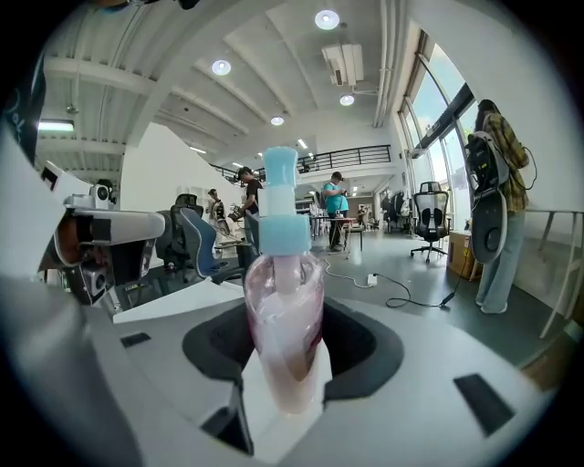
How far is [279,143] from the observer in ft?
19.667

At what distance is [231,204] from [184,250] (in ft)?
11.716

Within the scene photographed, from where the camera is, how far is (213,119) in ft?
15.579

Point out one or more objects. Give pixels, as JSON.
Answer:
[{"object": "clear pump bottle", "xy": [282, 338]}]

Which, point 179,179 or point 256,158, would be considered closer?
point 179,179

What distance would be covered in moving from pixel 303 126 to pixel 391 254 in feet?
20.663

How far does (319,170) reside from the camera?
5463 millimetres

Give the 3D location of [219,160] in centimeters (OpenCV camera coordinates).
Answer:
(-428.1, -422.7, 709.3)

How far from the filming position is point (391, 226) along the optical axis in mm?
4337

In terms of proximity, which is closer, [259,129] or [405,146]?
[405,146]

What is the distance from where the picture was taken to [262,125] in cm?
573.5

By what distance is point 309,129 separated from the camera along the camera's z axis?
536.2cm

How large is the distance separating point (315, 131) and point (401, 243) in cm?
560.9

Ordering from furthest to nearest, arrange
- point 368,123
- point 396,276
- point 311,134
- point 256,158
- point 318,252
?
1. point 256,158
2. point 311,134
3. point 368,123
4. point 318,252
5. point 396,276

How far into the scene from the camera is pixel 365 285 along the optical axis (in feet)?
3.963

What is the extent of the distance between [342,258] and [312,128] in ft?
19.661

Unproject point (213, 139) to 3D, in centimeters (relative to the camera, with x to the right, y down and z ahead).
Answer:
(-415.2, -488.0, 589.1)

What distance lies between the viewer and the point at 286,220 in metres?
0.061
